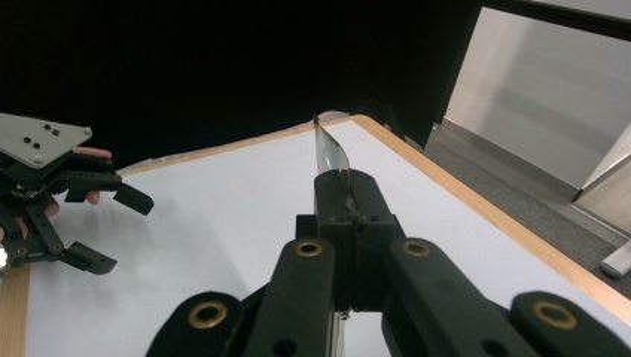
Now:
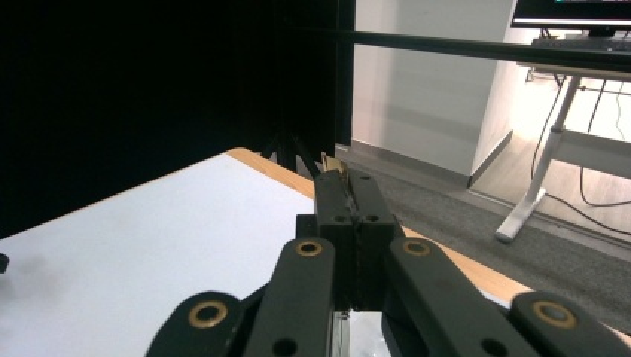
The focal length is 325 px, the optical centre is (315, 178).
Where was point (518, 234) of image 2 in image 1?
[629, 271]
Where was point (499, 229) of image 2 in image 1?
[606, 260]
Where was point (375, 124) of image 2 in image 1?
[478, 106]
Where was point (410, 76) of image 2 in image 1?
[541, 60]
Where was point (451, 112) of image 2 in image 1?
[582, 112]
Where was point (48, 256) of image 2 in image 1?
[180, 203]
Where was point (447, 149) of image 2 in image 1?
[560, 153]
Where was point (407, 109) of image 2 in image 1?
[523, 97]
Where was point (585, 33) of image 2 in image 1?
out of view
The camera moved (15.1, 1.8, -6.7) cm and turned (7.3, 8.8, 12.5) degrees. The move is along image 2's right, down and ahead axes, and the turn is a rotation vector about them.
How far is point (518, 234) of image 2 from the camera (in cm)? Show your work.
In image 1: (629, 271)
Lens distortion: small
Without the rotation = (629, 271) rotated by (-7.3, -8.8, -12.5) degrees = (567, 243)
Parallax in x = 567 - 518 = 49 px
Pixels from centre = 567 - 315 = 252 px
Depth = (focal length * move right - pixels from centre * move ahead) / parallax = (325 * 15.1 - 252 * (-6.7)) / 49 = (4907.5 - (-1688.4)) / 49 = 6595.9 / 49 = 134.6 cm
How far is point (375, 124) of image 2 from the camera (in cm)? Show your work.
In image 1: (478, 106)
Lens distortion: small
Without the rotation = (478, 106) rotated by (-7.3, -8.8, -12.5) degrees = (404, 126)
Parallax in x = 404 - 375 = 29 px
Pixels from centre = 404 - 315 = 89 px
Depth = (focal length * move right - pixels from centre * move ahead) / parallax = (325 * 15.1 - 89 * (-6.7)) / 29 = (4907.5 - (-596.3)) / 29 = 5503.8 / 29 = 189.8 cm
